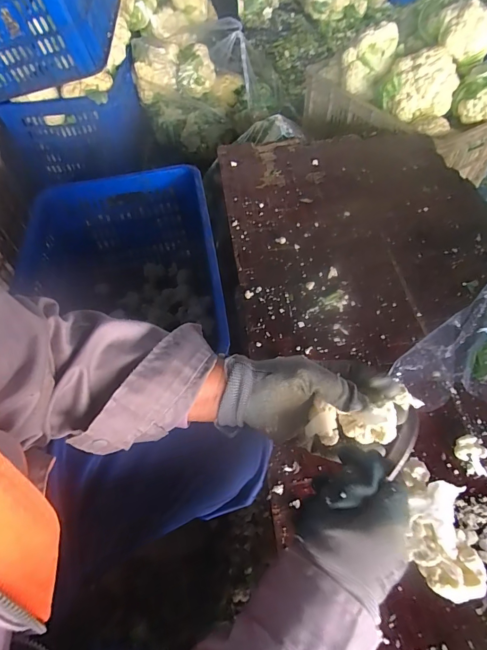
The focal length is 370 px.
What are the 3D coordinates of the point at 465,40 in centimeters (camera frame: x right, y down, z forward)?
(51.4, -65.9, 84.1)

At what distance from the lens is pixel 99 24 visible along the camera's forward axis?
0.948 metres

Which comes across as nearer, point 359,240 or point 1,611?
point 1,611

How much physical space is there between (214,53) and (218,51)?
0.067ft

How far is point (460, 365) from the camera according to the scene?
498 mm

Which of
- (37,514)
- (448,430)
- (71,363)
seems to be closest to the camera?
(37,514)

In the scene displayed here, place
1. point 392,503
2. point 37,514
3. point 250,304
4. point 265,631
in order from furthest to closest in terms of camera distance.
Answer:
point 250,304 > point 392,503 > point 265,631 > point 37,514

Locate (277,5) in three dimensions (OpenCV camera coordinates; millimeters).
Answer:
(188, -1796, 2042)

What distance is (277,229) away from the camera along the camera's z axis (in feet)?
2.255

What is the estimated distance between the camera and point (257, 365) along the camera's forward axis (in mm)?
358

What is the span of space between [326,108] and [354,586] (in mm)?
1174

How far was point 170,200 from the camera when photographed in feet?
2.946

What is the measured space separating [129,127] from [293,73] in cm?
83.5

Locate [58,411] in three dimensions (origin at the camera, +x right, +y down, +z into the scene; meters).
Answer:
(-0.163, 0.076, 0.324)

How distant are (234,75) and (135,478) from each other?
1511mm

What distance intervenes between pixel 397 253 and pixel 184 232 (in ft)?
1.922

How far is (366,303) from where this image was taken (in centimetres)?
57.9

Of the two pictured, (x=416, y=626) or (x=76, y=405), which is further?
(x=416, y=626)

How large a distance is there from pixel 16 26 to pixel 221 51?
23.66 inches

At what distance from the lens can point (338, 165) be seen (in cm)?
77.5

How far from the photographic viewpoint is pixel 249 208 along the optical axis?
720 millimetres

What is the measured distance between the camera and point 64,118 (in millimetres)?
1113

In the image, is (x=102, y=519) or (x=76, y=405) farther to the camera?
(x=102, y=519)
